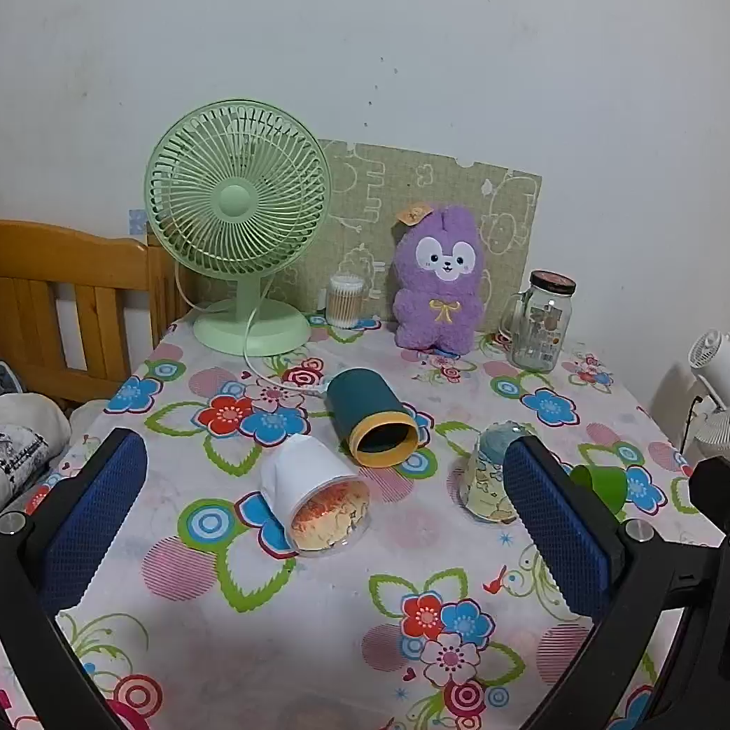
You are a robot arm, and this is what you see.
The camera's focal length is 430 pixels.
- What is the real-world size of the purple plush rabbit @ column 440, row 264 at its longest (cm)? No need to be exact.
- ~21 centimeters.
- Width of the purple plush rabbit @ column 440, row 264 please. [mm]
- ~122 millimeters.
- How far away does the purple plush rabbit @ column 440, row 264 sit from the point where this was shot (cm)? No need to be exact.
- ~61 centimeters.
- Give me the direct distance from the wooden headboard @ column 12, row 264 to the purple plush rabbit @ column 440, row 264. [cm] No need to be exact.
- ~79 centimeters.
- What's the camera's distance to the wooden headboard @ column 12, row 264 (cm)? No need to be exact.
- ~69 centimeters.
